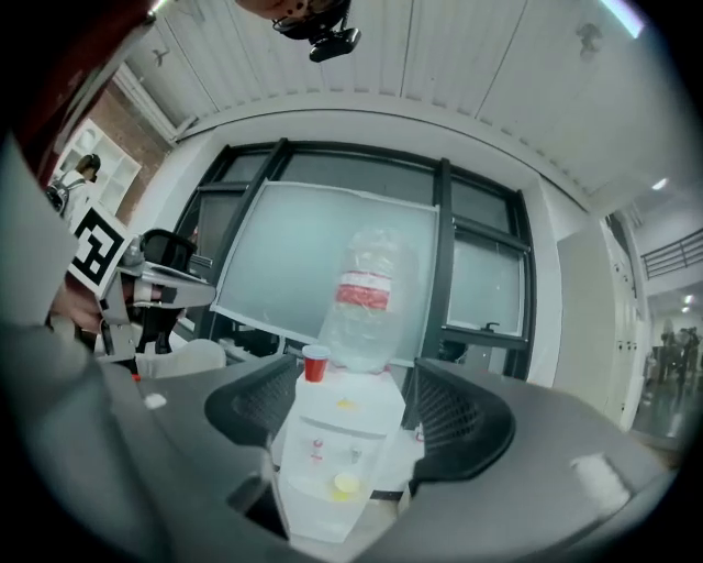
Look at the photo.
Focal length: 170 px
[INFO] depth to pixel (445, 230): 1.107 m
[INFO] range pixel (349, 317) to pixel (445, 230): 1.051 m
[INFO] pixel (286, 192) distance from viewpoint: 1.329 m
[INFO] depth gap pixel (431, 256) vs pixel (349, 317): 0.718 m
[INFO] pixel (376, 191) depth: 1.400 m
